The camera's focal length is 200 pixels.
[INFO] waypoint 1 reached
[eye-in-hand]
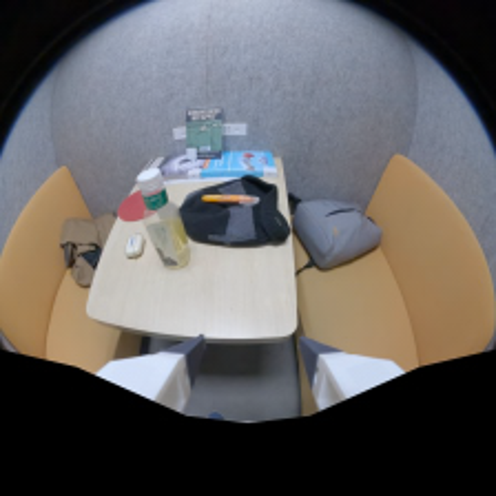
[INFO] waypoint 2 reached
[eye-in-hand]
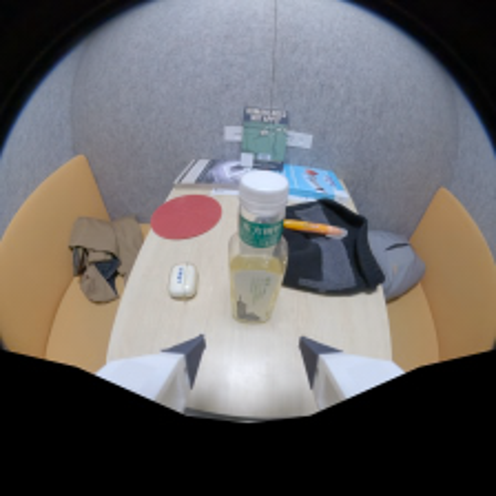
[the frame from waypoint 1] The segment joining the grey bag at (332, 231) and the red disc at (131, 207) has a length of 69cm.
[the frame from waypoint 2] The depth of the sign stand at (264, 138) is 52cm.
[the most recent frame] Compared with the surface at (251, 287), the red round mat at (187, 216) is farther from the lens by 24cm.
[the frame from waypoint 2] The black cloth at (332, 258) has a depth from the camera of 32cm.
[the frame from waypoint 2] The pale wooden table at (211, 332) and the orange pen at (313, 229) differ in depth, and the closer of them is the pale wooden table.
